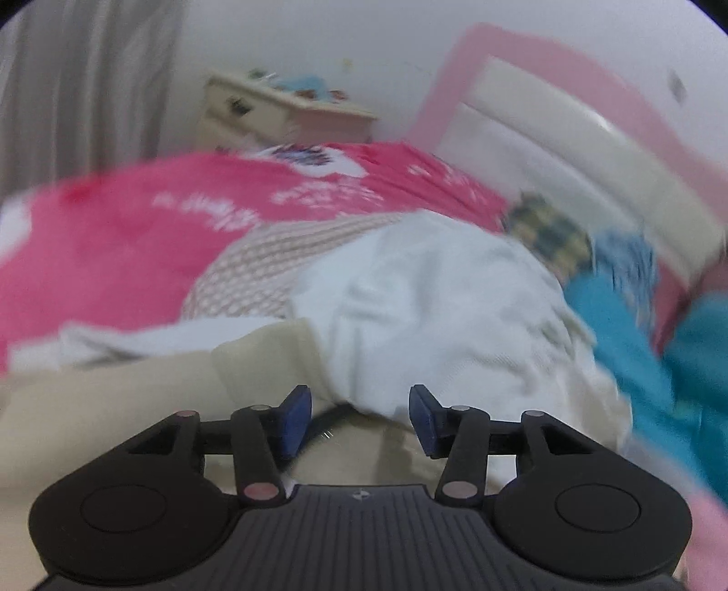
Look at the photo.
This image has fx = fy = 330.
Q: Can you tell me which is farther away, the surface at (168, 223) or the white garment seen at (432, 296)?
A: the surface at (168, 223)
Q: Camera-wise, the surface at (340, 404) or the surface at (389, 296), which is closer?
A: the surface at (340, 404)
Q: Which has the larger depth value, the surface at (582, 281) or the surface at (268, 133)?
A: the surface at (268, 133)
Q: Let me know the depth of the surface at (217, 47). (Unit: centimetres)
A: approx. 86.2 centimeters
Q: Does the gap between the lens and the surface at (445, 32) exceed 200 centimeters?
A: no
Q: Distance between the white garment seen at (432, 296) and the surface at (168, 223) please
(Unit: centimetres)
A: approx. 28.6 centimeters
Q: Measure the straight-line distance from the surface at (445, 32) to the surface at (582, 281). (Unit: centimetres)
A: approx. 92.8 centimeters
